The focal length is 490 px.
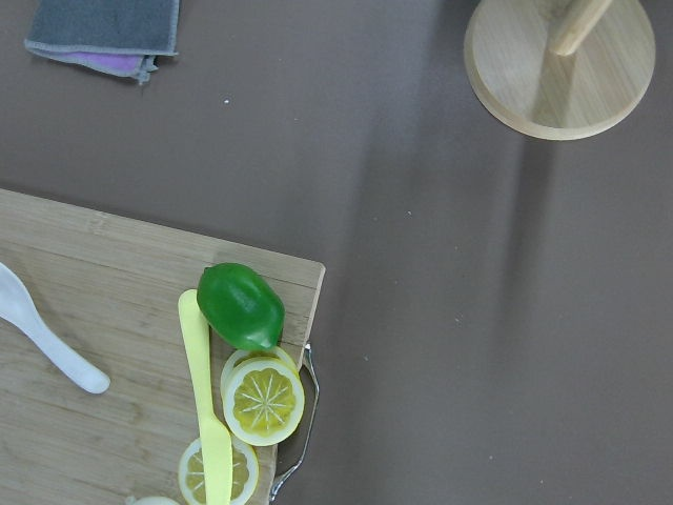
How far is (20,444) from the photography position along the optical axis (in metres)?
0.37

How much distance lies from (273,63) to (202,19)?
0.258ft

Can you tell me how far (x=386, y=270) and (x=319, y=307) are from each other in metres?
0.06

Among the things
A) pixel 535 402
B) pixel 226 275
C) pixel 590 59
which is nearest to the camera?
pixel 226 275

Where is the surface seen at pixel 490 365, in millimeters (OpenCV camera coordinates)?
(115, 86, 366)

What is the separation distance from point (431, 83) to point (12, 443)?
43.5 centimetres

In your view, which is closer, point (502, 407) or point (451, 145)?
point (502, 407)

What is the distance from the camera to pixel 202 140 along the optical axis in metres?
0.41

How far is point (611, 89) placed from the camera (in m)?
0.38

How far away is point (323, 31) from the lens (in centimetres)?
41.8

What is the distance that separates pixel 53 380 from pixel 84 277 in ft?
0.27

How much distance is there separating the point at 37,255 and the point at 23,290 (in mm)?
31

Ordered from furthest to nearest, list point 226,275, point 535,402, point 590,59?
1. point 590,59
2. point 535,402
3. point 226,275

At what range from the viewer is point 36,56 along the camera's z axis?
43.4 centimetres

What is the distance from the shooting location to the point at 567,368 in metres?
0.36

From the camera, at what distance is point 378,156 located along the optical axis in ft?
1.30

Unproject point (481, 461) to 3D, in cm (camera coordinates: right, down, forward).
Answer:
(10.5, 15.4, 35.6)

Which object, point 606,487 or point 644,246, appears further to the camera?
point 644,246

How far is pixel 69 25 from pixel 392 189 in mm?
318

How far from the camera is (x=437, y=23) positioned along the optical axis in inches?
16.23

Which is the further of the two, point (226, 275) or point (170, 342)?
point (170, 342)

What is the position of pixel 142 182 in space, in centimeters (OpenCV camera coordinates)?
(-16.4, -5.7, 40.8)

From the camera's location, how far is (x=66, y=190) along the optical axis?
41.2cm
